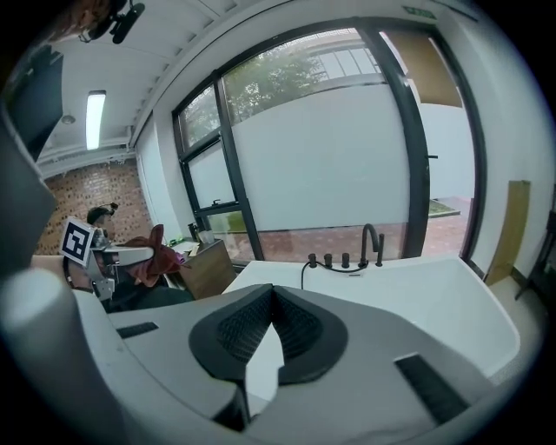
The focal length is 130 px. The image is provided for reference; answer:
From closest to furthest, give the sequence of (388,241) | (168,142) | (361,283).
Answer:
1. (361,283)
2. (388,241)
3. (168,142)

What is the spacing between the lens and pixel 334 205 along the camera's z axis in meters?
1.062

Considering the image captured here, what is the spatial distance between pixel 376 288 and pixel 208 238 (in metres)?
1.274

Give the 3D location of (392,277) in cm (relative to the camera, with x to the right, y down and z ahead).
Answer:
(65.8, 32.9, 56.5)

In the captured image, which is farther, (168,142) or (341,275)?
(168,142)

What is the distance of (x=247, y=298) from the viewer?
7.9 cm

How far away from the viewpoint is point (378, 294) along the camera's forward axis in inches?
23.72

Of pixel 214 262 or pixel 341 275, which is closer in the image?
pixel 341 275

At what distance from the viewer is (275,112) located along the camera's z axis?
97.1 cm

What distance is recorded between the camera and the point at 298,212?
1.213m

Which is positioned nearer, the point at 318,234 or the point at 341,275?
the point at 341,275

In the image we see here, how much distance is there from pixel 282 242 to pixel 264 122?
46.84 inches

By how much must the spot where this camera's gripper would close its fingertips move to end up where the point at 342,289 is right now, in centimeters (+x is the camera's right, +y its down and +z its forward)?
(40.8, 37.0, 58.2)

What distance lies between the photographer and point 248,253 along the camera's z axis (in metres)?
1.678

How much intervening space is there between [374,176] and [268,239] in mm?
1178

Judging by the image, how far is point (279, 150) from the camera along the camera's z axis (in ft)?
3.558

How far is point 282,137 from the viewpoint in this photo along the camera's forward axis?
1032mm

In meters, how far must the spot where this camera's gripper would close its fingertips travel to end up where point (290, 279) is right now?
0.790

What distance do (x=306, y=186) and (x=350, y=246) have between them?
0.692m

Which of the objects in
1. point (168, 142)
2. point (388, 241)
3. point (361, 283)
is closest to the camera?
point (361, 283)

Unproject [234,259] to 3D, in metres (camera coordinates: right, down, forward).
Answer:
(-0.603, 0.585, 1.842)

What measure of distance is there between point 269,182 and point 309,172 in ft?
1.266

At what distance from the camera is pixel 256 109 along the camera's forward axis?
3.338ft

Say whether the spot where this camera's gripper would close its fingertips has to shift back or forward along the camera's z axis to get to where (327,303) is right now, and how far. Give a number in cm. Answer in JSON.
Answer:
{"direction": "back", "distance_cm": 3.7}

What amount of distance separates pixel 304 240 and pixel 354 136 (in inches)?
40.01

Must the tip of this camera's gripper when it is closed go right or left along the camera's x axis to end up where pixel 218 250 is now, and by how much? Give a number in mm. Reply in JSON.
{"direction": "left", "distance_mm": 485}

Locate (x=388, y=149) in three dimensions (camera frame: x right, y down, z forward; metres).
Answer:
(0.855, -0.529, 0.746)
